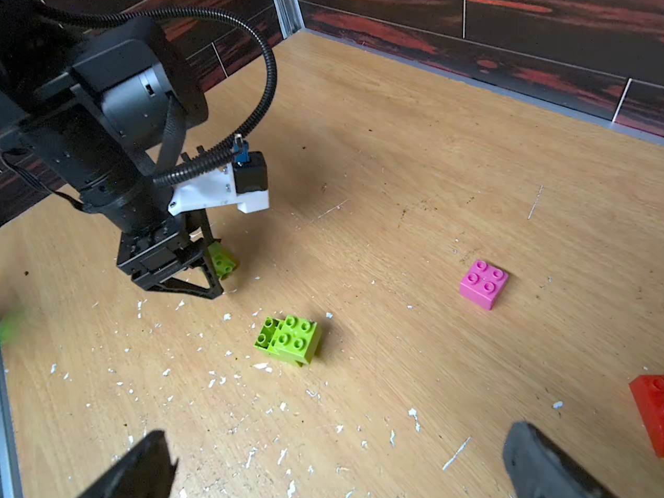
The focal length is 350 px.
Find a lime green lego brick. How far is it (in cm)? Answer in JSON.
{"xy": [227, 264], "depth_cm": 41.3}
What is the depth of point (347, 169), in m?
0.49
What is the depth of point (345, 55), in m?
0.68
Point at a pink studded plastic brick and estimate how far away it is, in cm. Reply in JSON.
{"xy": [481, 284], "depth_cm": 32.5}
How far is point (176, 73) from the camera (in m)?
0.24
